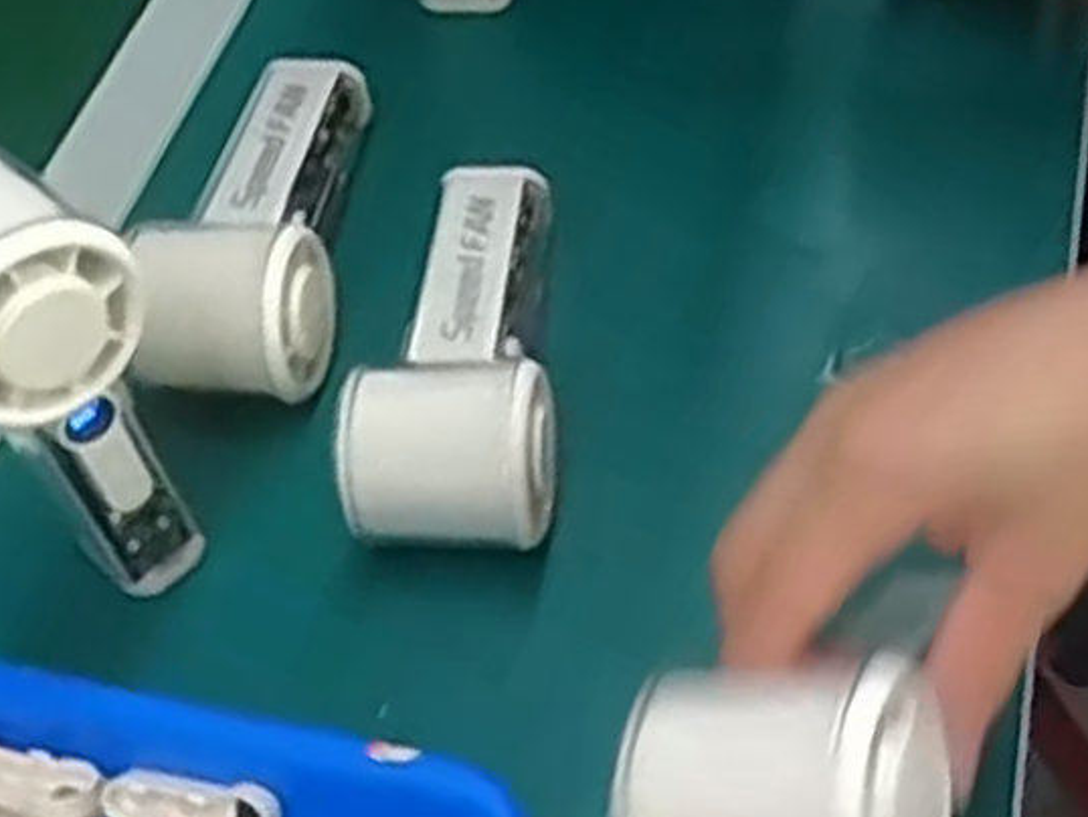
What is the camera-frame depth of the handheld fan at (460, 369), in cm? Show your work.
Edge pixels: (455, 167), (455, 547)
Real span parallel to the image plane ≈ 12.5 cm
Apparent span = 547 − 167 = 380 px
Focal length ≈ 1530 px
Depth = focal length × real span / apparent span = 1530 × 12.5 / 380 = 50.3 cm
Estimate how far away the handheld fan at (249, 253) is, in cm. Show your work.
Edge pixels: (280, 58), (226, 394)
Real span parallel to the image plane ≈ 12.0 cm
Apparent span = √((280 − 226)² + (394 − 58)²) = 340 px
Depth = focal length × real span / apparent span = 1530 × 12.0 / 340 = 54.0 cm
